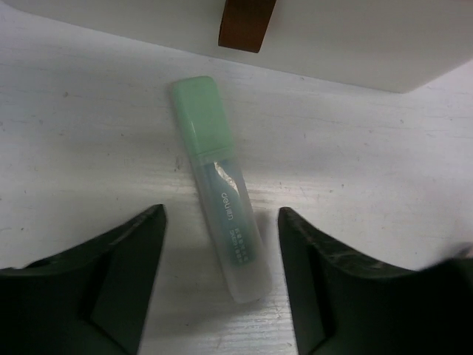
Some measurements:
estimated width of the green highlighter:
2.5 cm.
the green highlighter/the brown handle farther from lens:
The green highlighter.
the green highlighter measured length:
12.4 cm.
